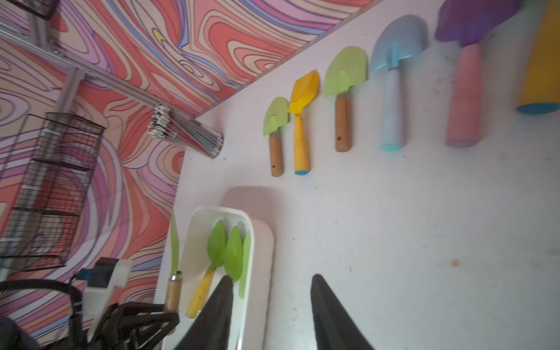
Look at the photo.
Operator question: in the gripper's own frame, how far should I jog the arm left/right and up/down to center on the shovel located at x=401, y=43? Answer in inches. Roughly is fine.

right 7 inches, then up 5 inches

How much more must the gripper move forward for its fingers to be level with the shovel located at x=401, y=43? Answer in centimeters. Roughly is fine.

26 centimeters

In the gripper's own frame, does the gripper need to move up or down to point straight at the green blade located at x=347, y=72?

up

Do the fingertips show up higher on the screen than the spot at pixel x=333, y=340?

yes

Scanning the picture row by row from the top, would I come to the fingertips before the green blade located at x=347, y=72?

no

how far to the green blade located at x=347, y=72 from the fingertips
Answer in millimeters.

343 millimeters

